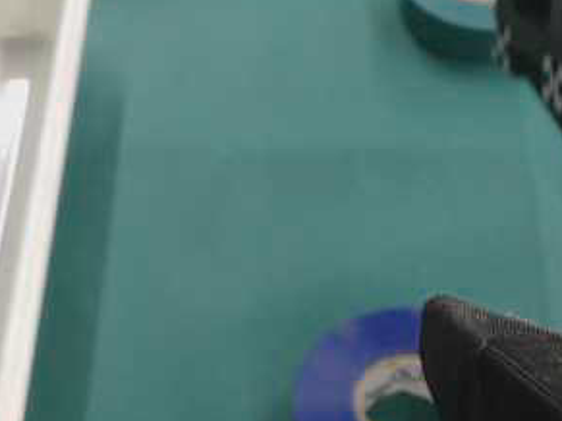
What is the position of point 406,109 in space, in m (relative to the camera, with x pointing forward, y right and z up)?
(0.504, 0.051, 0.041)

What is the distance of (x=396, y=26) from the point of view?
1.764ft

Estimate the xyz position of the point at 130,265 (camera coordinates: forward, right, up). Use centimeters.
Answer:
(44.8, -5.5, -2.0)

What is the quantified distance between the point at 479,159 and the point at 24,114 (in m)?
0.18

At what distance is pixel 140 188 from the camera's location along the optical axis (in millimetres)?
473

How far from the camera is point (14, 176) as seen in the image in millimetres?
473

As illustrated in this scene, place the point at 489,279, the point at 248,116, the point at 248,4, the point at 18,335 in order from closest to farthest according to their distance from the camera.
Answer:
1. the point at 18,335
2. the point at 489,279
3. the point at 248,116
4. the point at 248,4

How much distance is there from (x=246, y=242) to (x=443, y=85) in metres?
0.12

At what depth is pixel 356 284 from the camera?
444 millimetres

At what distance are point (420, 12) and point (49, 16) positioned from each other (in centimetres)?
15.5

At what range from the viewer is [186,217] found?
0.46 meters

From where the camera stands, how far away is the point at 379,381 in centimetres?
39.7

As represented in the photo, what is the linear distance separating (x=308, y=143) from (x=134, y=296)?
0.10m

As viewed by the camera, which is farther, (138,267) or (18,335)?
(138,267)

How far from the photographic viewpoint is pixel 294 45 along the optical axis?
0.53 m

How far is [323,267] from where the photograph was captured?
0.45 metres

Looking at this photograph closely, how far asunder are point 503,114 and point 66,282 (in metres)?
0.19

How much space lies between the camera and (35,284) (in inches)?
15.23

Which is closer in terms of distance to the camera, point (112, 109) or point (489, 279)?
point (489, 279)

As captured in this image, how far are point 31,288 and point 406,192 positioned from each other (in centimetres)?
15.8

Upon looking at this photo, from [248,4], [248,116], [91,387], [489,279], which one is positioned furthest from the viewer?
[248,4]

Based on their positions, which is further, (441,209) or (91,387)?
(441,209)

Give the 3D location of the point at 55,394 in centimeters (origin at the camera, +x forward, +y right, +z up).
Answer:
(41.0, -7.6, -6.2)
